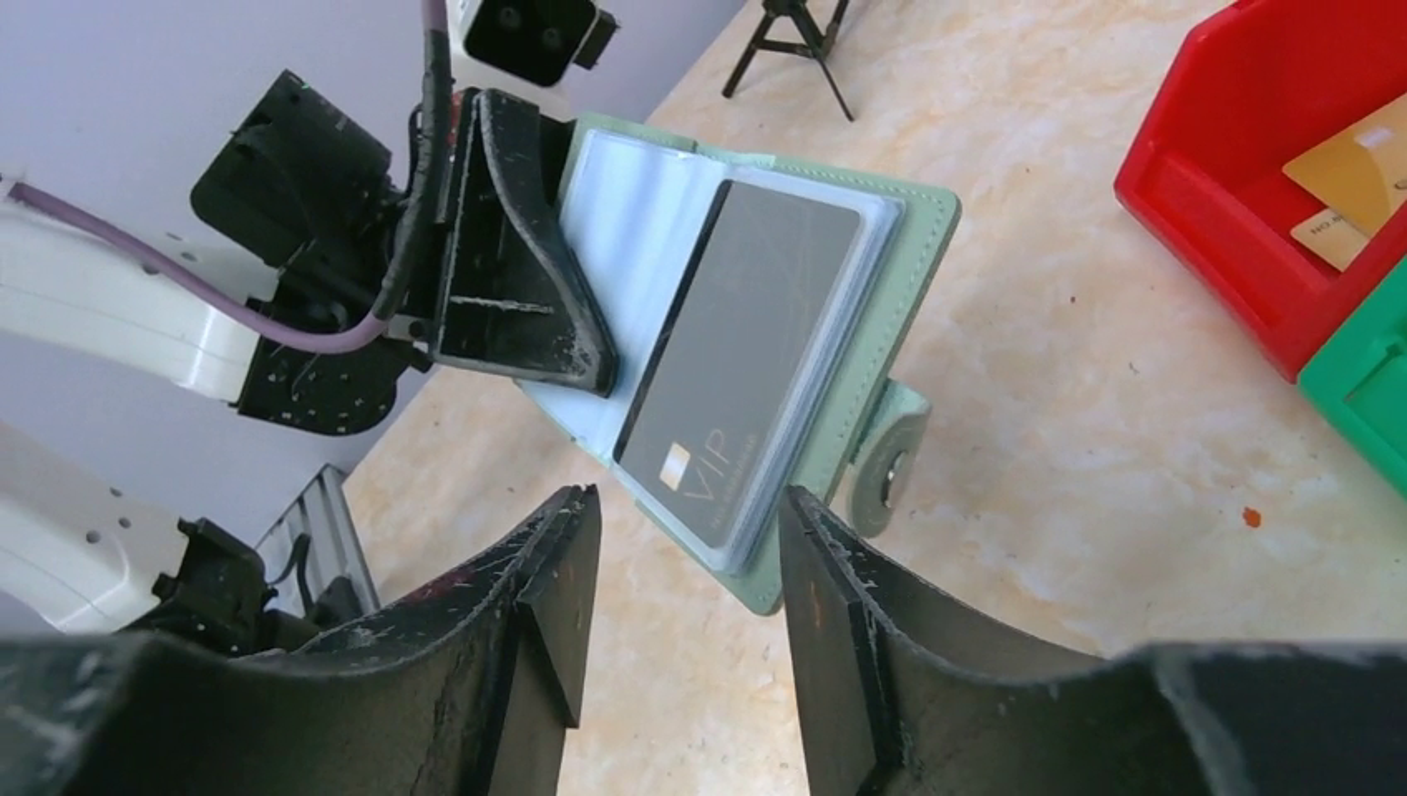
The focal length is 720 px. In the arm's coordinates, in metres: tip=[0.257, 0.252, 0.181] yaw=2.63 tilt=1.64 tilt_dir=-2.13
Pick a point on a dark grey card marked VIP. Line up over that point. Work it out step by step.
Dark grey card marked VIP: pixel (747, 340)
Spot straight below the gripper: (967, 745)
Offset right in the picture: about 0.015 m (measured parallel to the ground, though from here the point appears left of the landing spot)
Offset up in the picture: about 0.047 m
Picture right, in the arm's axes = (cos(yaw), sin(yaw)) = (cos(2.63), sin(2.63)) = (-0.872, 0.490)
Picture up, in the arm's axes = (-sin(yaw), cos(yaw)) = (-0.490, -0.872)
Move = offset right * picture right + offset up * picture up = 0.015 * (-0.872, 0.490) + 0.047 * (-0.490, -0.872) = (-0.036, -0.034) m
Goal = tip + move = (0.257, 0.252) + (-0.036, -0.034) = (0.221, 0.218) m
Distance to move = sqrt((-0.036)^2 + (-0.034)^2) = 0.050 m
Already lined up (within 0.02 m)? 0.050 >= 0.02, so no
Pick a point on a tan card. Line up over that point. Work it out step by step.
Tan card: pixel (1364, 158)
Spot straight below the gripper: (967, 745)
Offset right in the picture: about 0.206 m
Offset up in the picture: about 0.159 m
Picture right, in the arm's axes = (cos(yaw), sin(yaw)) = (cos(2.63), sin(2.63)) = (-0.872, 0.490)
Picture up, in the arm's axes = (-sin(yaw), cos(yaw)) = (-0.490, -0.872)
Move = offset right * picture right + offset up * picture up = 0.206 * (-0.872, 0.490) + 0.159 * (-0.490, -0.872) = (-0.258, -0.038) m
Goal = tip + move = (0.257, 0.252) + (-0.258, -0.038) = (-0.001, 0.214) m
Distance to move = sqrt((-0.258)^2 + (-0.038)^2) = 0.261 m
Already lined up (within 0.02 m)? 0.261 >= 0.02, so no
